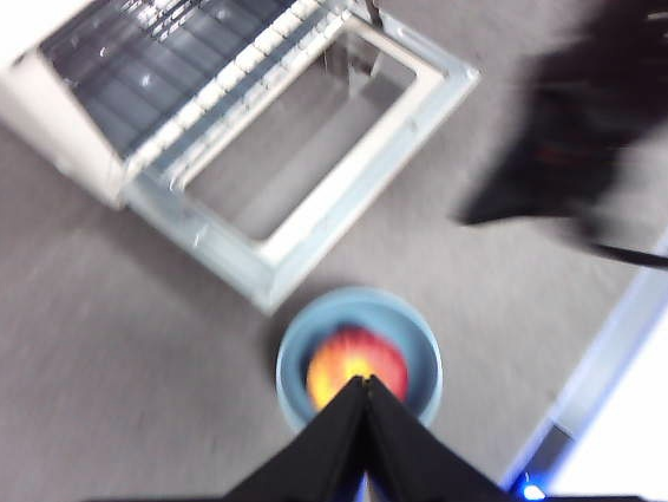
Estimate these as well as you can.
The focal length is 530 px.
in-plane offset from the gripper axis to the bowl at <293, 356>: 5 cm to the left, 12 cm down
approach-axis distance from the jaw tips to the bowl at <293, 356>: 25 cm
